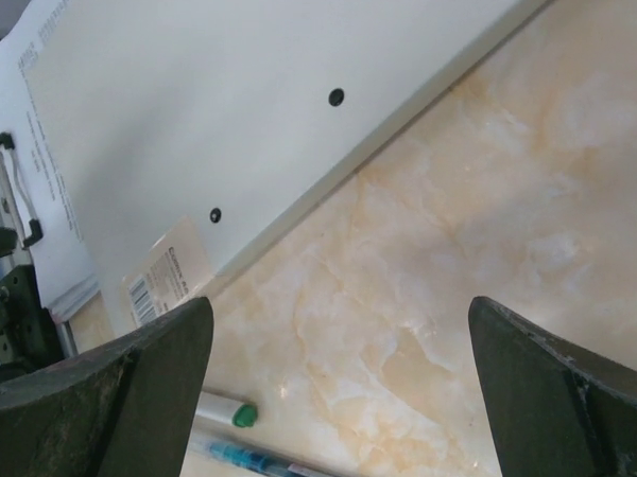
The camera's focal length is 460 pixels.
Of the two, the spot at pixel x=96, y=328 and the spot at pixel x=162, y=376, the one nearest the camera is the spot at pixel x=162, y=376.
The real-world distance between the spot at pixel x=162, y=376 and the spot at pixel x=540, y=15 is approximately 18.1 cm.
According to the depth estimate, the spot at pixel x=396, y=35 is 19.2 cm from the camera.
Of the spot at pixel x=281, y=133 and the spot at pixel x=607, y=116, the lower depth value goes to the spot at pixel x=607, y=116.
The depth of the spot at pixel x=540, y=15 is 17.1 cm.
